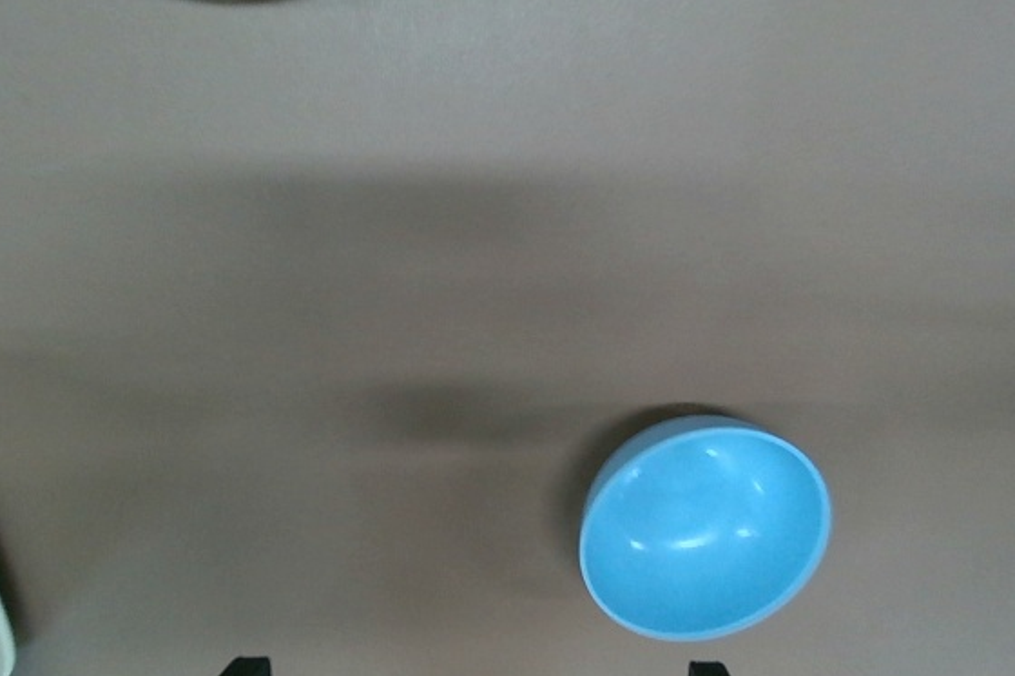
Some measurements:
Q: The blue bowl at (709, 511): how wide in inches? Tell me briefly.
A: Close to 5.2 inches.
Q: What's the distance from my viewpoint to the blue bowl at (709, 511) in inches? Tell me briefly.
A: 16.3 inches or so.
